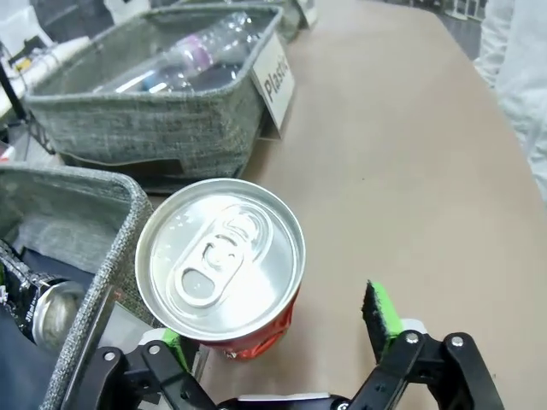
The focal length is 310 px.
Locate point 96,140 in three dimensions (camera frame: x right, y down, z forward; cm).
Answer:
(-14.7, -5.9, 22.2)

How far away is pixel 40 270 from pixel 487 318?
366mm

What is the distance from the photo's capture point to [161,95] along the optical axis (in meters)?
0.192

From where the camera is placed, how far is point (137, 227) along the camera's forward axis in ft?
0.471

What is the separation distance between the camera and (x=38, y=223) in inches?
9.57

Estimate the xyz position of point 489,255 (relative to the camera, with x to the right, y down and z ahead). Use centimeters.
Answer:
(17.3, 3.5, 20.7)

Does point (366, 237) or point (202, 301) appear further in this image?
point (366, 237)

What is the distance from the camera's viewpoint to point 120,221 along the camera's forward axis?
210 mm

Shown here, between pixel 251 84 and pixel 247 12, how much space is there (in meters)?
0.222

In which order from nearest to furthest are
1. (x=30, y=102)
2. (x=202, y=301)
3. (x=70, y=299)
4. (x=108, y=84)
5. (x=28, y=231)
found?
1. (x=202, y=301)
2. (x=70, y=299)
3. (x=30, y=102)
4. (x=28, y=231)
5. (x=108, y=84)

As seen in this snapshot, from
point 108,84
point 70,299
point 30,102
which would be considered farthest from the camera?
point 108,84

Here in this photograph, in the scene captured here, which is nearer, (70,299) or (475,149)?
(70,299)

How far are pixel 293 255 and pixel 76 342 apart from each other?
99 mm

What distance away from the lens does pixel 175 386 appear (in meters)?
0.076

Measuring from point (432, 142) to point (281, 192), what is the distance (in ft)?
0.581

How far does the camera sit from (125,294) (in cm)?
13.4

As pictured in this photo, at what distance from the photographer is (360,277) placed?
8.22 inches

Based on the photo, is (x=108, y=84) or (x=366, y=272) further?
(x=108, y=84)

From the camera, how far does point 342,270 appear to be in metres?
0.214

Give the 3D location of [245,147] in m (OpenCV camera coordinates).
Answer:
(-0.024, -0.055, 0.257)

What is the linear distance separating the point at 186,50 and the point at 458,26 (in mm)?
4254

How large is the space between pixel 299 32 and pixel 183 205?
21.59 inches

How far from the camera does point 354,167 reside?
27.9 centimetres
